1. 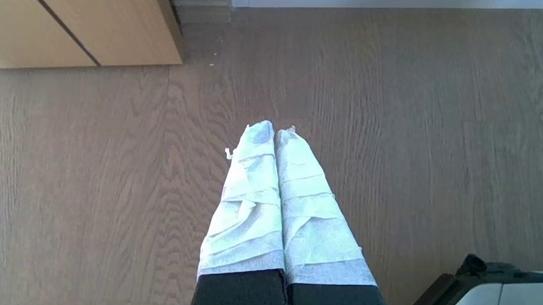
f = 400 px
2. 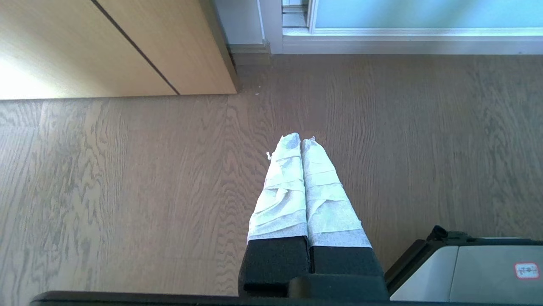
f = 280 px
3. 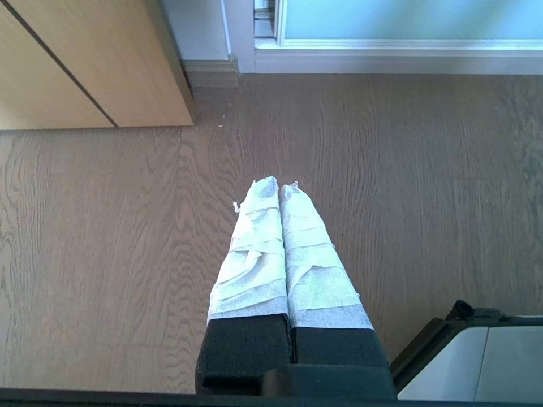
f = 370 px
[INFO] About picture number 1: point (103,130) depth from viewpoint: 27.4 inches
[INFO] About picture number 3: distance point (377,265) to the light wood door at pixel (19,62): 26.0 inches
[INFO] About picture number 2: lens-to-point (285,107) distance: 28.8 inches
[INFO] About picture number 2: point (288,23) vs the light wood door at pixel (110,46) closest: the light wood door at pixel (110,46)
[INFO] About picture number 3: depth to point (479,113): 30.4 inches
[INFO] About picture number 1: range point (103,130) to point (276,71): 13.2 inches
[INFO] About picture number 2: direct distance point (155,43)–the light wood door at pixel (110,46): 3.5 inches
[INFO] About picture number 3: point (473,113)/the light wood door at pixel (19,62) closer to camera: the light wood door at pixel (19,62)
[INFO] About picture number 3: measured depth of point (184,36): 24.8 inches
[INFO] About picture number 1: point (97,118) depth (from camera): 27.6 inches
